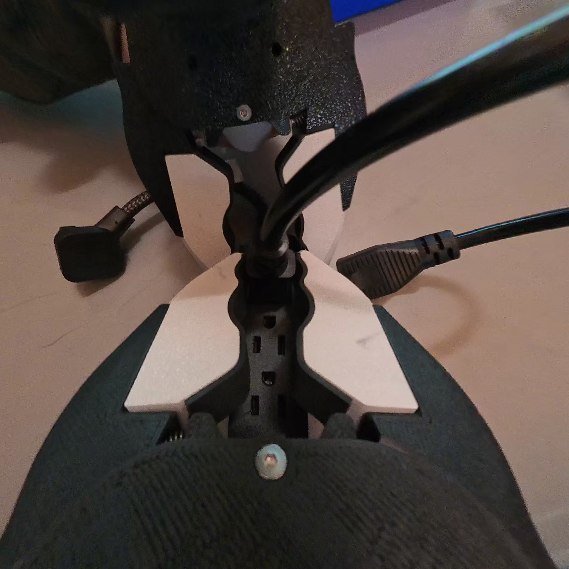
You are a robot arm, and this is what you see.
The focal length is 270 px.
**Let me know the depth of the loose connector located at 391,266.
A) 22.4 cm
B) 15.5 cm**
B

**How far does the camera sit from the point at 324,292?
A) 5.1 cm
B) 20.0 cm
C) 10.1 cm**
C

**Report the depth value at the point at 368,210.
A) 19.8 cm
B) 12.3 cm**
A

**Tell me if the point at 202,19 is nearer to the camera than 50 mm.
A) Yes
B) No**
B

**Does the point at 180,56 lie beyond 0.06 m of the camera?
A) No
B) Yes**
B

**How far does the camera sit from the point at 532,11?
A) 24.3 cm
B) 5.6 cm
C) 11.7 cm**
A

